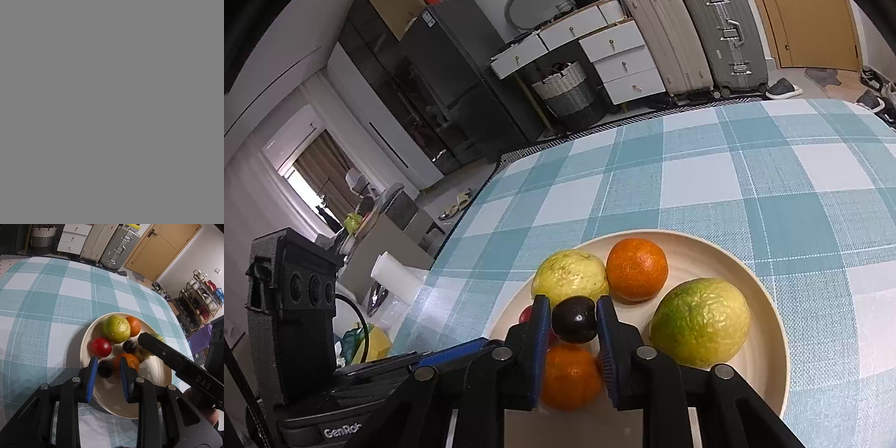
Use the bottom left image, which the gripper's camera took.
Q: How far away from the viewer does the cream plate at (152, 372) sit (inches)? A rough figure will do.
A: ~8 inches.
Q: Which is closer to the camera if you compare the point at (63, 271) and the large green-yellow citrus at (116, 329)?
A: The large green-yellow citrus at (116, 329).
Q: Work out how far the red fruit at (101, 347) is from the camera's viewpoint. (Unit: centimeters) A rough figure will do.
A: ~15 centimeters.
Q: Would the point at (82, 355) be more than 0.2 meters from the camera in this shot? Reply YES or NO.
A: NO.
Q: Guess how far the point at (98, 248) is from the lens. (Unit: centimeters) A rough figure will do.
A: ~106 centimeters.
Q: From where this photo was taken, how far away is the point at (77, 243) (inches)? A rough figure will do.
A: ~37 inches.
